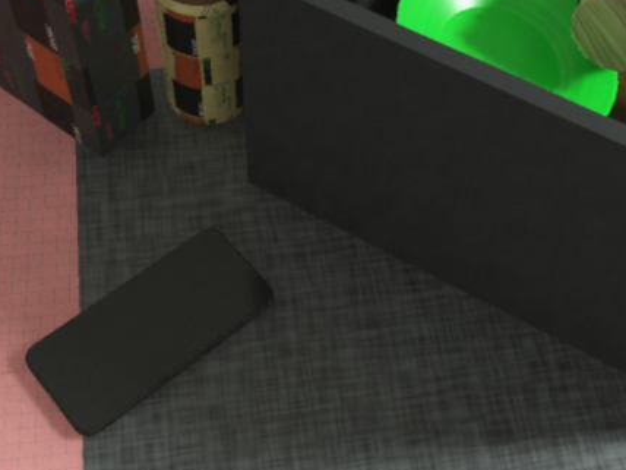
Q: which is deeper the point at (261, 5) or the phone at (148, 331)
Tell me briefly.
A: The phone at (148, 331), by depth.
Q: From where this photo was taken, how far away is the point at (424, 215)? No need to be exact. Tell me briefly.
A: Looks like 701 mm.
Q: Could you figure out which of the point at (149, 38) and the point at (487, 292) is farther away? Tell me briefly.
A: The point at (149, 38).
Q: depth of the point at (375, 211) relative to the point at (596, 179), how much more
No need to be exact. Tell me briefly.
A: Close to 150 mm.
Q: What is the direct line distance between the phone at (148, 331) and the point at (375, 211)? No need to be exact. Tell me briefly.
A: I get 174 mm.
Q: Where along the depth axis is the point at (470, 97), counting from the camera? No need to be exact. Tell me briefly.
A: It's roughly 583 mm from the lens.
Q: What's the distance between the point at (470, 97) and the point at (261, 5)? No need to be exact. Tell me briefly.
A: It's about 138 mm.
